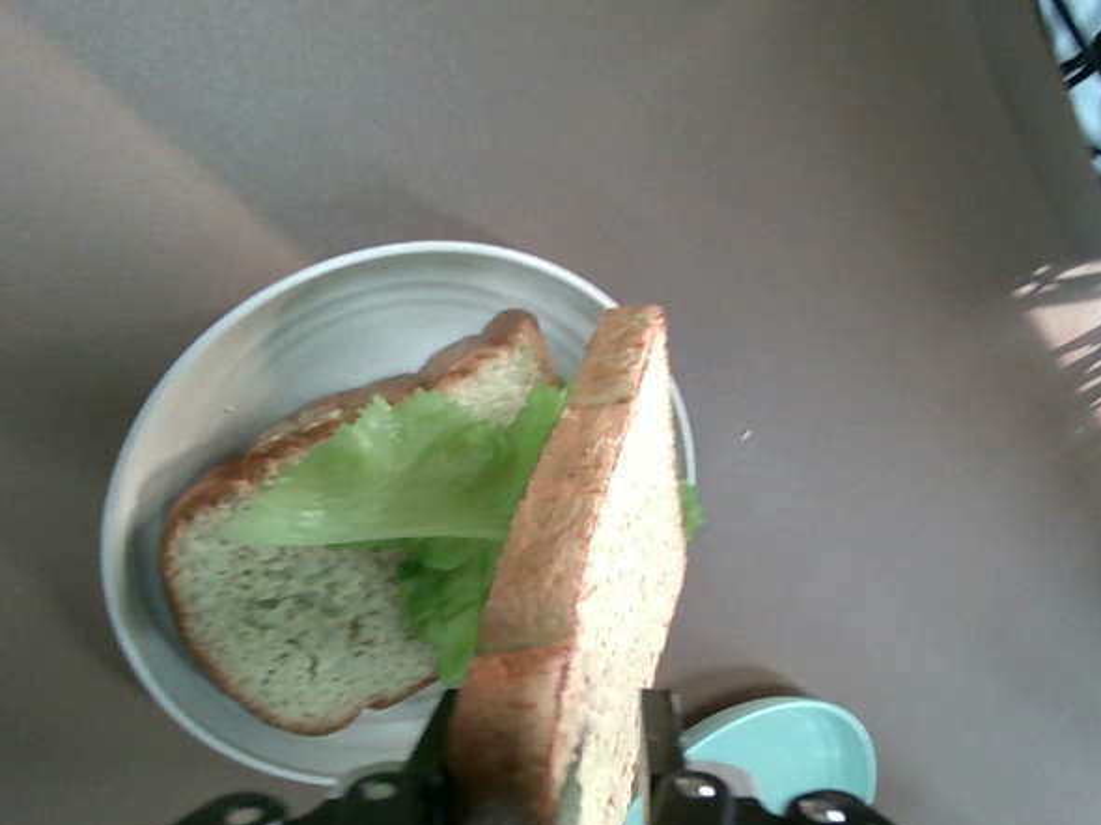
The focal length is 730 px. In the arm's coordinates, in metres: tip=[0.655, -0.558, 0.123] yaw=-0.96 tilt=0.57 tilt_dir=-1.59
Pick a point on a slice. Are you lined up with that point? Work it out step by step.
Slice: at (590, 568)
Going straight down, the gripper lands at: (557, 729)
Error right in the image ≈ 0.005 m
Error up in the image ≈ 0.046 m
Image right, in the arm's axes = (cos(yaw), sin(yaw)) = (cos(-0.96), sin(-0.96)) = (0.574, -0.819)
Image up, in the arm's axes = (-sin(yaw), cos(yaw)) = (0.819, 0.574)
Move = error right × image right + error up × image up = 0.005 × (0.574, -0.819) + 0.046 × (0.819, 0.574) = (0.041, 0.022) m
New position = tip + move = (0.655, -0.558) + (0.041, 0.022) = (0.696, -0.536) m
Length of the move = √(0.041² + 0.022²) = 0.047 m
Lined up (within 0.02 m)? 0.047 ≥ 0.02, so no
